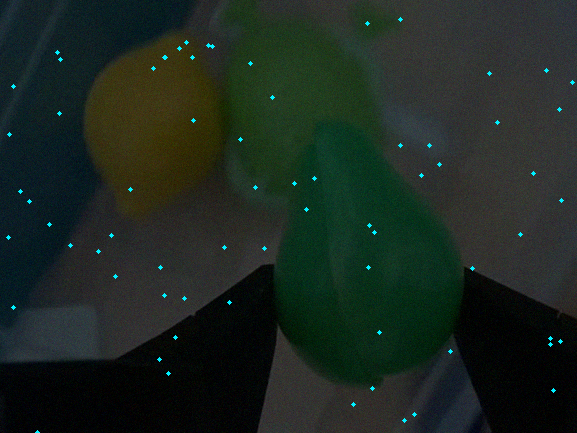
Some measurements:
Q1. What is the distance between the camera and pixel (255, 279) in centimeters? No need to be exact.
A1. 10 centimetres

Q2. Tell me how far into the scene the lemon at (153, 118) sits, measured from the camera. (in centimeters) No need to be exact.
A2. 12 centimetres

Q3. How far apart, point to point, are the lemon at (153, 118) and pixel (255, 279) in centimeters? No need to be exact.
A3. 6 centimetres

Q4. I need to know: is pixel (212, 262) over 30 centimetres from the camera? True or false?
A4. false

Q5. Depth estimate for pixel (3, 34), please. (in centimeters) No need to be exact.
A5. 15 centimetres

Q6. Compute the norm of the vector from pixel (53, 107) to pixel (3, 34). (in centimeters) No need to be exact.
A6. 3 centimetres

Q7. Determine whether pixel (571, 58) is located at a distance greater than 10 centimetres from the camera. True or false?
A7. true

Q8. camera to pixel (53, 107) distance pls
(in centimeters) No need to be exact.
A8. 15 centimetres

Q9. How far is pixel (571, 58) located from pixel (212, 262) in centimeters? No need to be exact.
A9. 19 centimetres

